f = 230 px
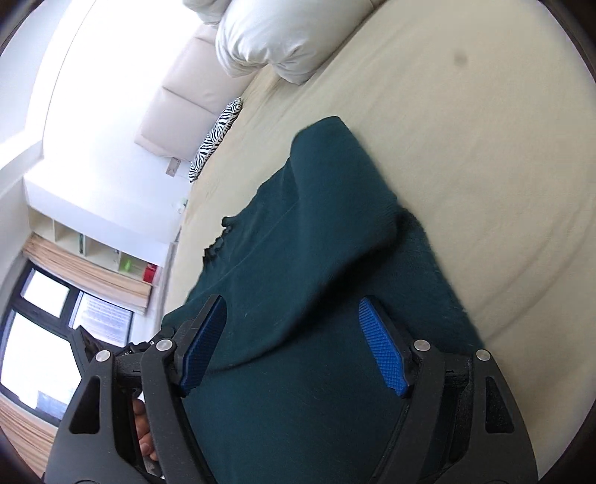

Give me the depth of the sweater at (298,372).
15.6 cm
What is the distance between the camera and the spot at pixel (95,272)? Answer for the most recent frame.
191.9 cm
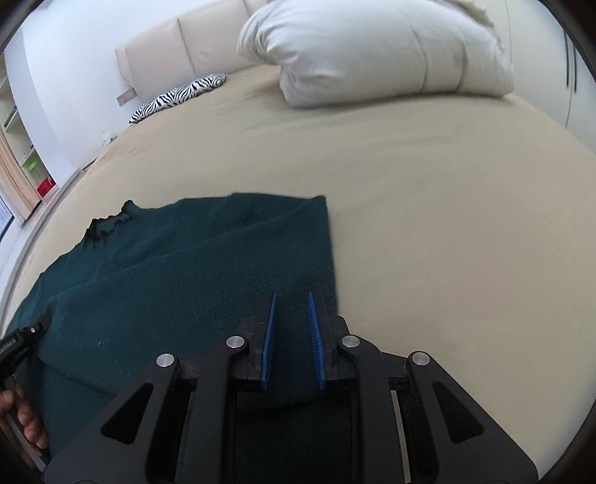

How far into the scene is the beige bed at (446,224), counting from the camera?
17.5 cm
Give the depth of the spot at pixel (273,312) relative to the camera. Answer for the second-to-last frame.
20.0 cm
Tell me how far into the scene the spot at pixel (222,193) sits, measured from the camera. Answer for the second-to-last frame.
58.1 cm
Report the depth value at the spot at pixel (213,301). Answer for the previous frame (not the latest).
10.1 cm
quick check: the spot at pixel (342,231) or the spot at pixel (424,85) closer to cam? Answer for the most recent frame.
the spot at pixel (342,231)
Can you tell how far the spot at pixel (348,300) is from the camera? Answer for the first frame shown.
15.2 cm
